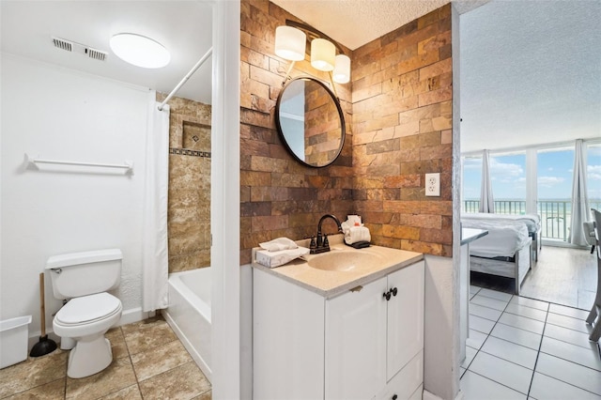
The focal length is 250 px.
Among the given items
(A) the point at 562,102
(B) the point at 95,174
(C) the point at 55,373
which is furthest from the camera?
(A) the point at 562,102

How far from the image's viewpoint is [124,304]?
237 cm

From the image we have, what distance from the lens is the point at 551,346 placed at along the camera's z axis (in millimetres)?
1997

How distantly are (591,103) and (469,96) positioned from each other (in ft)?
6.06

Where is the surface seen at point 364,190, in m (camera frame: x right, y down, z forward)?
(0.46, -0.07, 1.78)

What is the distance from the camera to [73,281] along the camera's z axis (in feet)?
6.49

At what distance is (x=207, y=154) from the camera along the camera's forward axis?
110 inches

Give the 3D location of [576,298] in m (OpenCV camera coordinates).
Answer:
(3.13, 1.12, 2.85)

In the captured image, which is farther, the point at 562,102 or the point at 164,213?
the point at 562,102

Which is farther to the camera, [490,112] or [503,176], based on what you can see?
[503,176]

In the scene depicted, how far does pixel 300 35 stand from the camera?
1330mm

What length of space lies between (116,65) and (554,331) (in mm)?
4350

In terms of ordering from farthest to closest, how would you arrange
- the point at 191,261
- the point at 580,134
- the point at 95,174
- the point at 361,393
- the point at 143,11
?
1. the point at 580,134
2. the point at 191,261
3. the point at 95,174
4. the point at 143,11
5. the point at 361,393

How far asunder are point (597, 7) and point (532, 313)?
2.58 meters

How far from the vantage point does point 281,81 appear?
1418 mm

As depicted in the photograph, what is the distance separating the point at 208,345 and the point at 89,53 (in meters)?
2.25

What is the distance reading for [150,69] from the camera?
6.80 feet

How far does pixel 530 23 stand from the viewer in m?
1.74

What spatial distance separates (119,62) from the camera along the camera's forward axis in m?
2.00

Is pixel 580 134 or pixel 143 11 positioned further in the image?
pixel 580 134

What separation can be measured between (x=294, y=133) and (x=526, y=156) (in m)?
7.32

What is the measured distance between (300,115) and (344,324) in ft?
3.75

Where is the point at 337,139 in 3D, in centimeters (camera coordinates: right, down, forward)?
(25, -41, 171)
